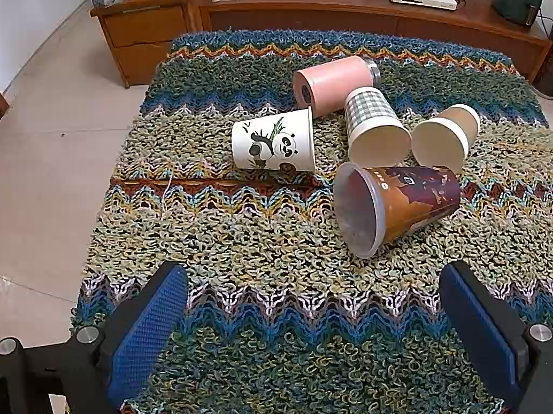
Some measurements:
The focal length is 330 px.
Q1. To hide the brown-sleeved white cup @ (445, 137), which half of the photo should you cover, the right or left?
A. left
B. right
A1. B

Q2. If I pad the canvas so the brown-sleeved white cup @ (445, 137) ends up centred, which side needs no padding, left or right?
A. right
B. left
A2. B

